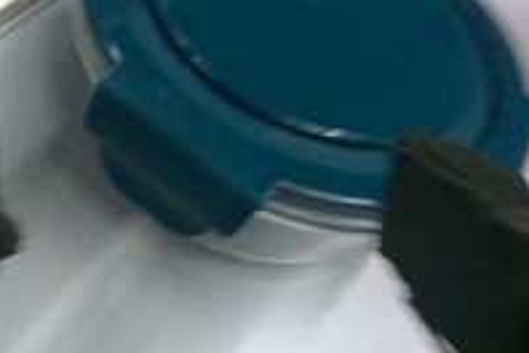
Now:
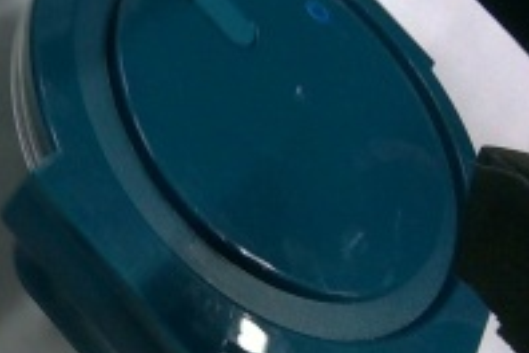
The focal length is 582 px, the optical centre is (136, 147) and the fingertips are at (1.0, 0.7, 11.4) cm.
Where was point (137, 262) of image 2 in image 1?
[193, 131]
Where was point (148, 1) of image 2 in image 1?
out of view
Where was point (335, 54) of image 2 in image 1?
out of view
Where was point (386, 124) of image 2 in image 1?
[402, 11]
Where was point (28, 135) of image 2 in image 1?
[94, 65]
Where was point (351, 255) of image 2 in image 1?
[390, 114]
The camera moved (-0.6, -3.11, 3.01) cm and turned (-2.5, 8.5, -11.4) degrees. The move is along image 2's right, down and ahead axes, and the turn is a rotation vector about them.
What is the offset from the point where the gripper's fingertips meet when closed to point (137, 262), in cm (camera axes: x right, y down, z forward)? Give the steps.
Same point in image 1: (193, 131)
Lens distortion: small
With the camera's turn undone = (193, 131) rotated by (2.5, -8.5, 11.4) degrees = (112, 109)
Parallax in y = 109 - 262 = -153 px
Pixels from centre = 109 - 147 = -38 px
Depth = (focal length * move down - pixels from centre * move ahead) / parallax = (582 * (-3.11) - (-38) * 3.01) / (-153) = (-1810.02 - (-114.38)) / (-153) = -1695.64 / (-153) = 11.1 cm
Right of the camera = (x - centre x) * depth / focal length = (137 - 136) * 11.1 / 582 = 0.0 cm
Down from the camera = (y - centre y) * depth / focal length = (262 - 147) * 11.1 / 582 = 2.2 cm
From the fingertips = (right, down, depth) - fingertips = (0.0, 2.2, 11.1) - (1.0, 0.7, 11.4) = (-1.0, 1.5, -0.3) cm
Would the fingertips close on that exact spot? maybe
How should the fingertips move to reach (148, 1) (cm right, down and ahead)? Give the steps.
Same point in image 1: out of view, so can't triangulate
Depth ~ 14.6 cm
Right of the camera = (x - centre x) * depth / focal length = (148 - 136) * 14.6 / 582 = 0.3 cm
Down from the camera = (y - centre y) * depth / focal length = (1 - 147) * 14.6 / 582 = -3.7 cm
From the fingertips = (right, down, depth) - fingertips = (0.3, -3.7, 14.6) - (1.0, 0.7, 11.4) = (-0.7, -4.4, 3.2) cm
Would the fingertips close on that exact spot? no
